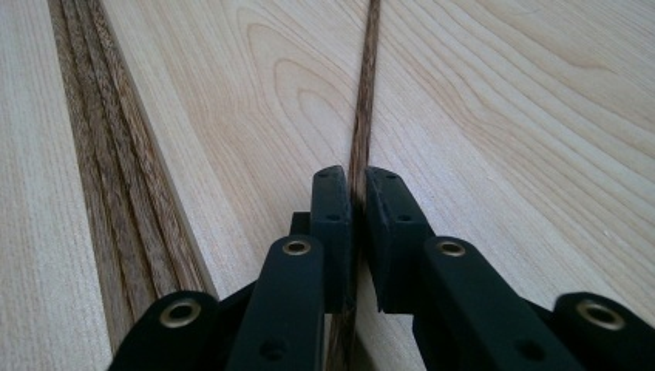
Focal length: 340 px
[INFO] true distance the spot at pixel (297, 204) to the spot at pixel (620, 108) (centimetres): 14.1
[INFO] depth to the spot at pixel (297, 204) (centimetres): 11.5
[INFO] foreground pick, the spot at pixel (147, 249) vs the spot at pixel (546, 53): spot at pixel (147, 249)
